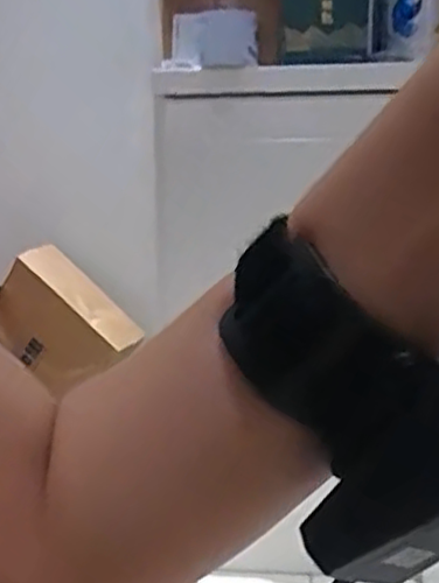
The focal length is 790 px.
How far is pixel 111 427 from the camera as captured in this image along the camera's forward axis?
0.246 meters

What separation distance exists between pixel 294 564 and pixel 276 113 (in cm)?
74.7

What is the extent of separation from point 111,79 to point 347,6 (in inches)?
15.50

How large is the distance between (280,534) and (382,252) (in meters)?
1.213

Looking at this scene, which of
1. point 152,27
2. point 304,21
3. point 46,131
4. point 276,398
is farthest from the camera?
point 46,131

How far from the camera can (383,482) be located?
0.671 ft

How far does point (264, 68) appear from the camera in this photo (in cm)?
119.1

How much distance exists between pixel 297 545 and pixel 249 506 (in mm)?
1152

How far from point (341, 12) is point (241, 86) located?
19.2 centimetres

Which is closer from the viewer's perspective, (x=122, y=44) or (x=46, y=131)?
(x=122, y=44)

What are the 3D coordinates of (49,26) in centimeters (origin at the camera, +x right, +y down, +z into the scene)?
(-29.2, -45.4, 137.2)

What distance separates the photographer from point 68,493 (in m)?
0.249

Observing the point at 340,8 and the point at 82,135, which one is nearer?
the point at 340,8

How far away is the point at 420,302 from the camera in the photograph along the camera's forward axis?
7.98 inches

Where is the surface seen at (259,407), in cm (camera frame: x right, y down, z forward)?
(1.1, 3.2, 21.4)

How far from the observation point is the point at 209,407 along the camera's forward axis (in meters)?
0.223

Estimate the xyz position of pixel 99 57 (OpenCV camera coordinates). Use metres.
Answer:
(-0.200, -0.388, 1.333)

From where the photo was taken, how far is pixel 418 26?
1224 millimetres

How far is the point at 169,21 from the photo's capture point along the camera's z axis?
4.213 feet

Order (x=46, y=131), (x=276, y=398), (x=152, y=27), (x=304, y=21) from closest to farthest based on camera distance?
1. (x=276, y=398)
2. (x=304, y=21)
3. (x=152, y=27)
4. (x=46, y=131)

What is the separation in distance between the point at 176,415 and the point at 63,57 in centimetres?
124.5

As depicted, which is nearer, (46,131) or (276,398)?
(276,398)

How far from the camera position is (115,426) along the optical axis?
246 millimetres
